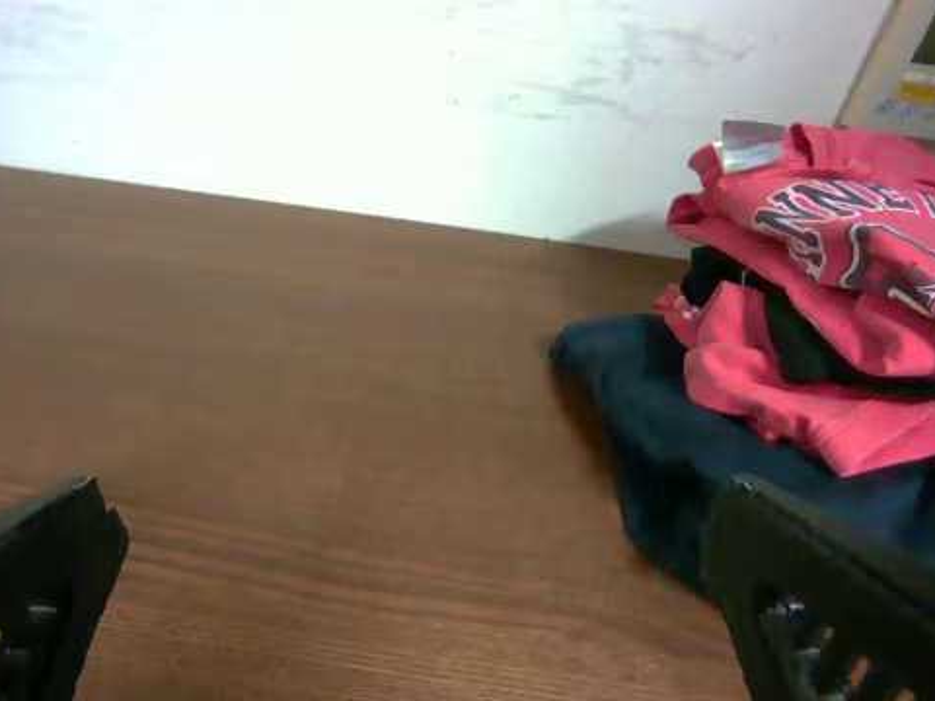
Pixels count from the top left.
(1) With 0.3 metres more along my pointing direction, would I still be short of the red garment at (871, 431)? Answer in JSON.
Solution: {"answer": false}
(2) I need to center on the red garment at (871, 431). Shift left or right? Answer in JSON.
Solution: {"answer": "right"}
